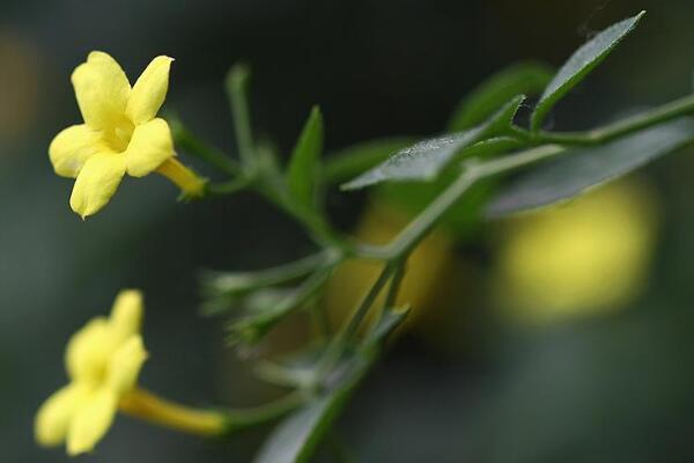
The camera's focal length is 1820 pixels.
the yellow flower @ <117, 133> or the pointed green leaf @ <435, 151> in front - the pointed green leaf
depth at the green stem @ <349, 328> - 206 millimeters
the spot at pixel <465, 362>/the spot at pixel <669, 131> closer to camera - the spot at pixel <669, 131>
measured distance the pointed green leaf @ <435, 151> to the green stem @ <349, 328> - 45 millimeters
3D distance between the yellow flower @ <117, 133> and the spot at pixel <465, 362> - 114 millimeters
